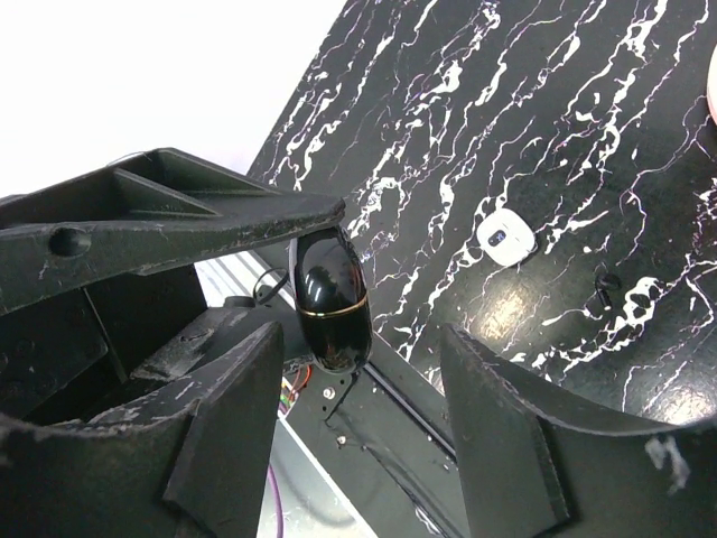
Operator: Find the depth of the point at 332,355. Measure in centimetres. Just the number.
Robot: 13.2
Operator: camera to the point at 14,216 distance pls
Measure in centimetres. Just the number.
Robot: 12.5
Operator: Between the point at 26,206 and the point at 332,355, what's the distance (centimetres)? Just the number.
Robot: 10.0
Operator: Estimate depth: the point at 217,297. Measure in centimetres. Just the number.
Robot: 66.9
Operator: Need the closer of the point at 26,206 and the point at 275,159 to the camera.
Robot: point at 26,206
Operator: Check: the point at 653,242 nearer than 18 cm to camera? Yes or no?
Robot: no
